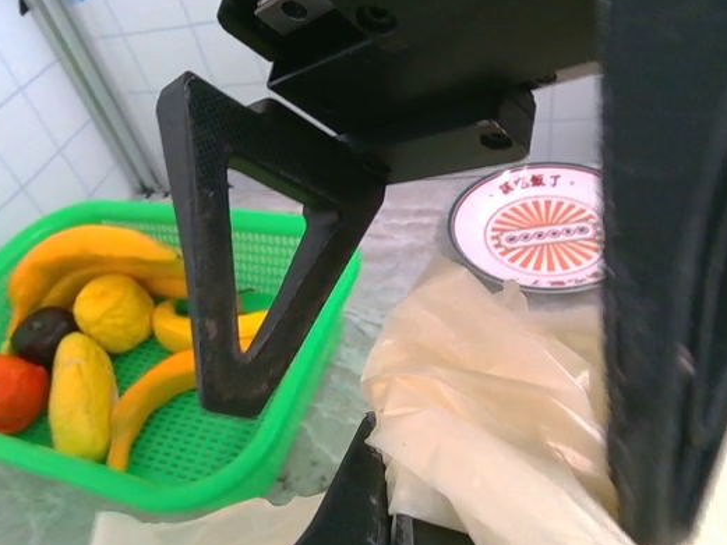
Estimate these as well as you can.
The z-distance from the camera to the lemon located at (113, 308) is 503 mm.
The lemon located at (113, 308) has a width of 75 mm.
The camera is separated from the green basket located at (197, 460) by 435 mm.
